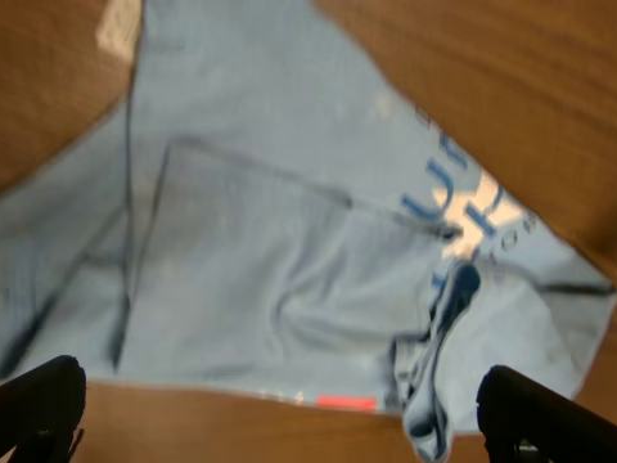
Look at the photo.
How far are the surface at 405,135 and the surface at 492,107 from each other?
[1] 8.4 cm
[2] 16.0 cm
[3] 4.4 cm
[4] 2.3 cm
[1]

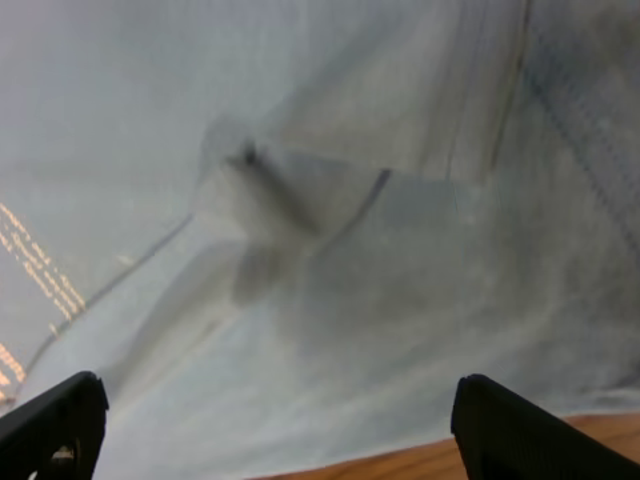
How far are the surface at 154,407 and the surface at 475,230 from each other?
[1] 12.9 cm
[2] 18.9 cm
[2]

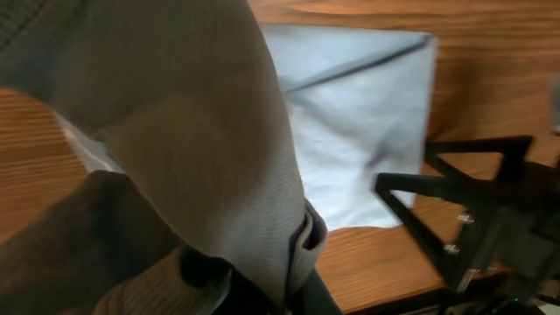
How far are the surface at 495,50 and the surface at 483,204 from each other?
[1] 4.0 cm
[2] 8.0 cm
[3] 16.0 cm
[3]

